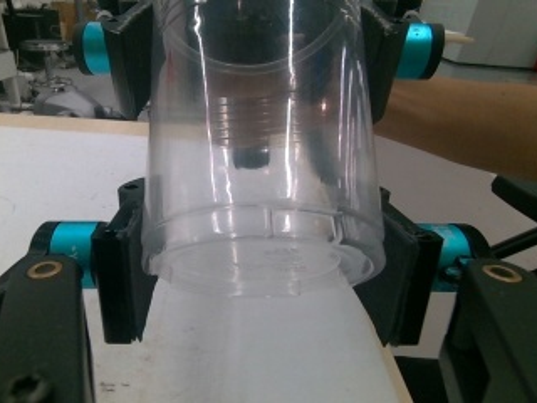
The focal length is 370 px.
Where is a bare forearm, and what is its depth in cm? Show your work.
Location: (474, 126)
Opposite edges: (471, 166), (482, 82)
Size in pixels = sqrt((482 - 471)^2 + (166 - 82)^2) = 85 px
Actual size: about 6.4 cm
Depth = focal length * actual size / size in pixels = 370 * 6.4 / 85 = 27.9 cm
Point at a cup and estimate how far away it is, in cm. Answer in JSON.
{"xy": [264, 168], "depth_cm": 7.5}
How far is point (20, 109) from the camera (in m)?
2.293
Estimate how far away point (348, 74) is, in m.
0.082
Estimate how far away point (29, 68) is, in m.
2.784
